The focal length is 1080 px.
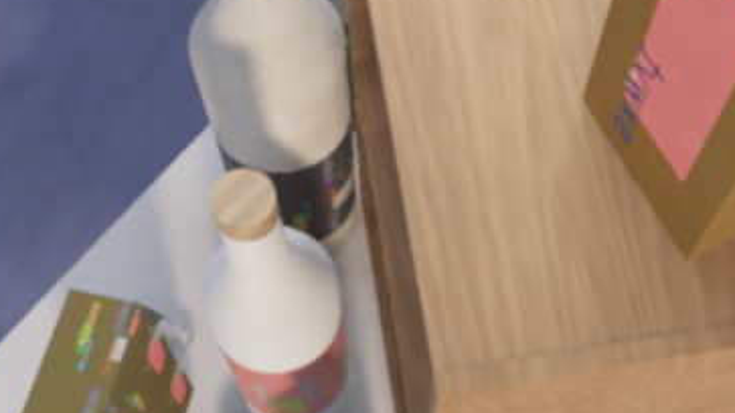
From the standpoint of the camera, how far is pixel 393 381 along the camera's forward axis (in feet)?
2.512

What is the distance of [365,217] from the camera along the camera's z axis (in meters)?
0.822

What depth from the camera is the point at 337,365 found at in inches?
26.70

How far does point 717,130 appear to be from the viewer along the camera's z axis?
0.314 meters

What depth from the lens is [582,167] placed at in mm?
389

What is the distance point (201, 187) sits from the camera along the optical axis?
2.773 ft

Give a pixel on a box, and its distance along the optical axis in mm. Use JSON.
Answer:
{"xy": [106, 403], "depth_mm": 595}

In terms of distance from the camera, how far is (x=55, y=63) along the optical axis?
1201mm

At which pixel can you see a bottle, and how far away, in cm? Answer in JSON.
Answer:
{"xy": [274, 308], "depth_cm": 57.0}

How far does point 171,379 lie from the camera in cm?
71.1
